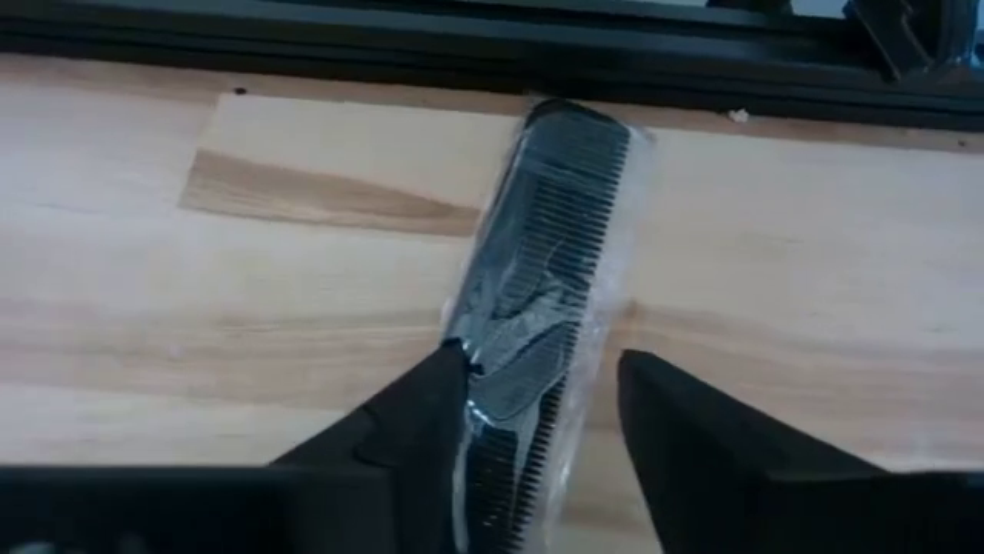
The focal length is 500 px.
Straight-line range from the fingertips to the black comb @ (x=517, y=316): 1.4 centimeters.
